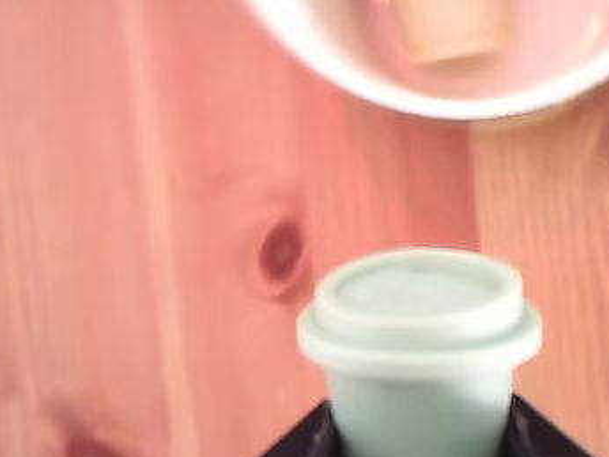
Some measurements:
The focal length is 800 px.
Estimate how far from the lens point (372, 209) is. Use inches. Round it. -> 8 in
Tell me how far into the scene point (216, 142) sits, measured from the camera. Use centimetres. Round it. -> 23 cm
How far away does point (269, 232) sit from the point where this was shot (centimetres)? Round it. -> 22 cm
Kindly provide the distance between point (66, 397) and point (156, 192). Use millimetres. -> 67 mm
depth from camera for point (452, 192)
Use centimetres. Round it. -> 21 cm
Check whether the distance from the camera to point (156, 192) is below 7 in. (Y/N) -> N
